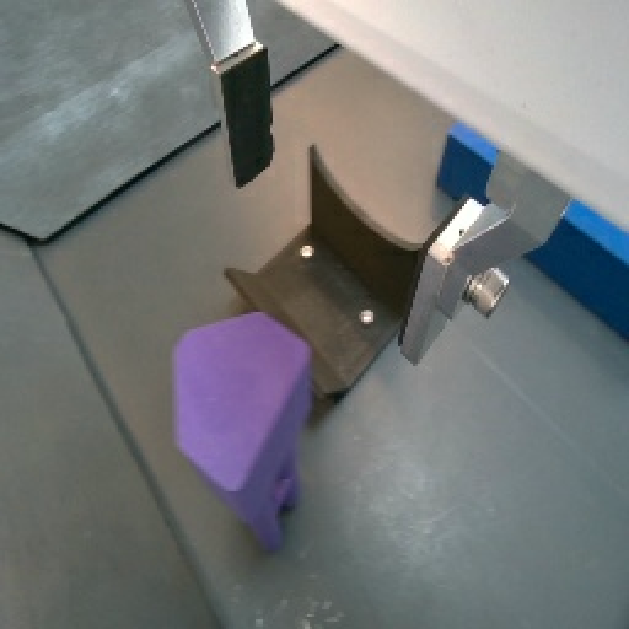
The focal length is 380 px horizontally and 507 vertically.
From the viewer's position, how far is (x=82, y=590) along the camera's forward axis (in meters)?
0.208

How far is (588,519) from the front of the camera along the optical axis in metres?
0.266

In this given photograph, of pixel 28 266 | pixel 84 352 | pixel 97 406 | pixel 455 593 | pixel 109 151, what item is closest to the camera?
pixel 455 593

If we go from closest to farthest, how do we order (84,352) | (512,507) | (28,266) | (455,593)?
(455,593), (512,507), (84,352), (28,266)

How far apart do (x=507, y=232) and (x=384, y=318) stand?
244mm

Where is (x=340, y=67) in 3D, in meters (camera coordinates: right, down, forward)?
(0.044, -0.246, 0.507)

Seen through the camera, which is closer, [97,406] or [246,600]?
[246,600]

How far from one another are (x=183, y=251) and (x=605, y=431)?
0.380 m

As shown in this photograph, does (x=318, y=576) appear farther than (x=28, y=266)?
No

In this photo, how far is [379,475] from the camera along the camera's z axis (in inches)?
11.15

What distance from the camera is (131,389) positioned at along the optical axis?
0.318 meters

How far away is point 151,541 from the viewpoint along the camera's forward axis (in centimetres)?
24.7

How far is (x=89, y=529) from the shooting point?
0.758 feet

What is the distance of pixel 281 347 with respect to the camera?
0.158 m

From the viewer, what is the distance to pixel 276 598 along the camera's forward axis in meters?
0.252

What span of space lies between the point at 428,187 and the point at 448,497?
9.53 inches

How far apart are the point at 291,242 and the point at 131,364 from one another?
165mm

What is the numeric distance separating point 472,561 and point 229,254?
0.280 m

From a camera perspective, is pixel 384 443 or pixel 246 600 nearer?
pixel 246 600

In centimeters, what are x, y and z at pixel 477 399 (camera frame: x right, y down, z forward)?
(13.7, 5.1, 30.6)

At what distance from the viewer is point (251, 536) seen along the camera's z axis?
268 millimetres

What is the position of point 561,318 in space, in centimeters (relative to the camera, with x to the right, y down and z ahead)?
(22.4, 0.3, 33.5)

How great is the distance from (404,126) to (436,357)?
0.233 m
